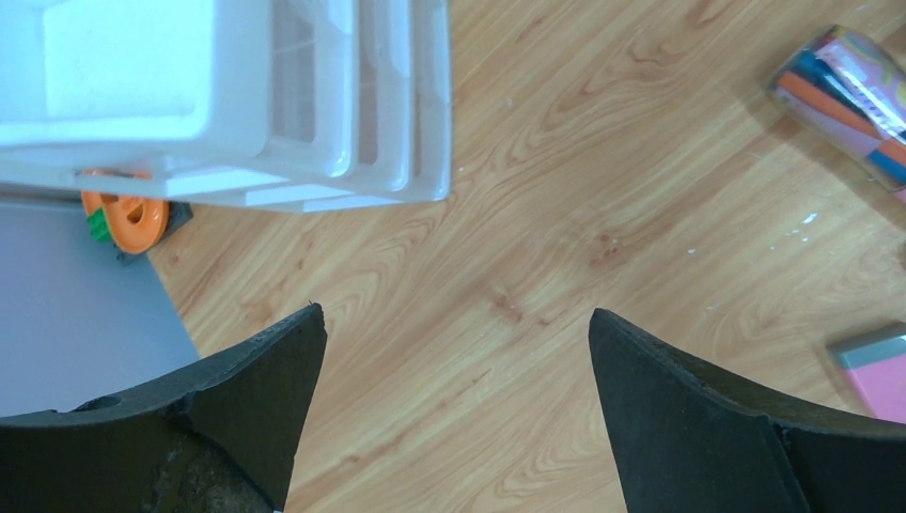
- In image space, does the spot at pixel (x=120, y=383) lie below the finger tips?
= yes
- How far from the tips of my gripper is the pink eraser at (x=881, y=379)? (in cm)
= 26.7
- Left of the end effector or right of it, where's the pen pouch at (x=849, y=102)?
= right
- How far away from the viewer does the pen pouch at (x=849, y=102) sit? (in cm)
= 24.5
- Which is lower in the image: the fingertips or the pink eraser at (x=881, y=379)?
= the pink eraser at (x=881, y=379)
